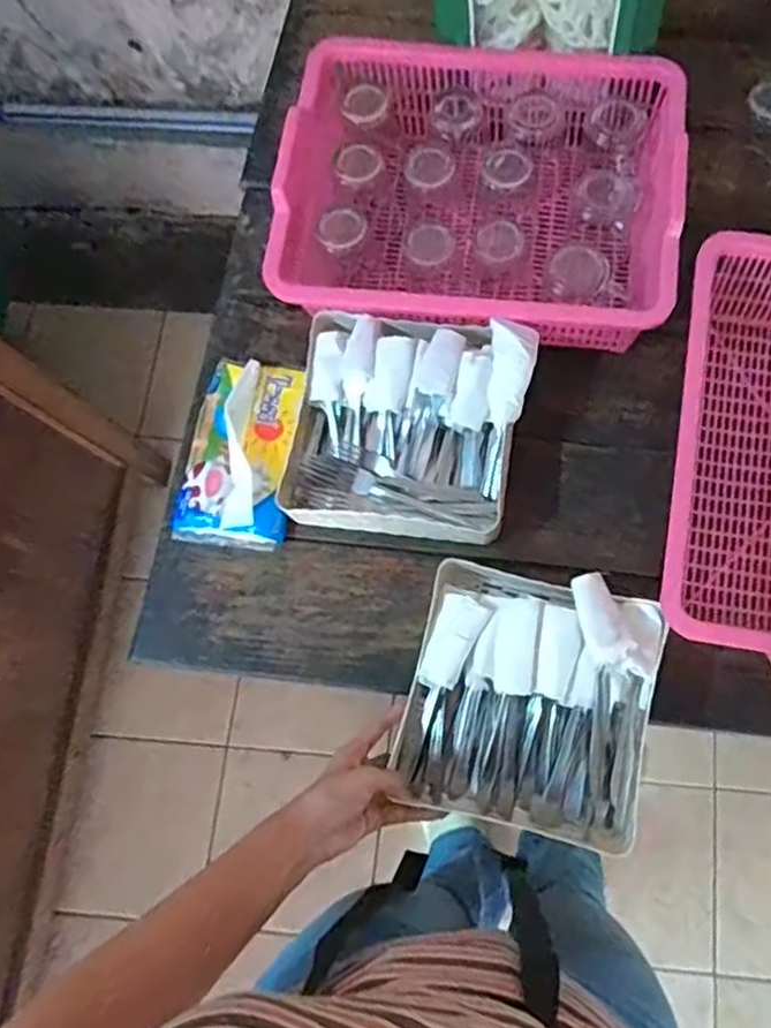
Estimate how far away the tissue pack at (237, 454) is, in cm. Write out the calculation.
Endpoints: (249, 360), (226, 545)
Actual size ≈ 18.7 cm
Size in pixels = sqrt((249 - 226)^2 + (545 - 360)^2) = 186 px
Focal length ≈ 720 px
Depth = focal length * actual size / size in pixels = 720 * 18.7 / 186 = 72.4 cm
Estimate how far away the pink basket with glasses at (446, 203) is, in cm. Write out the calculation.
Endpoints: (271, 195), (687, 195)
Actual size ≈ 43.6 cm
Size in pixels = 687 - 271 = 416 px
Depth = focal length * actual size / size in pixels = 720 * 43.6 / 416 = 75.5 cm
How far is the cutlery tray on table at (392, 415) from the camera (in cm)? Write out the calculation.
Endpoints: (427, 323), (385, 535)
Actual size ≈ 21.4 cm
Size in pixels = sqrt((427 - 385)^2 + (535 - 323)^2) = 216 px
Depth = focal length * actual size / size in pixels = 720 * 21.4 / 216 = 71.3 cm
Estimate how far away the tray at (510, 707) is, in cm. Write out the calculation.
Endpoints: (596, 572), (528, 831)
Actual size ≈ 23.5 cm
Size in pixels = sqrt((596 - 528)^2 + (831 - 572)^2) = 268 px
Depth = focal length * actual size / size in pixels = 720 * 23.5 / 268 = 63.1 cm
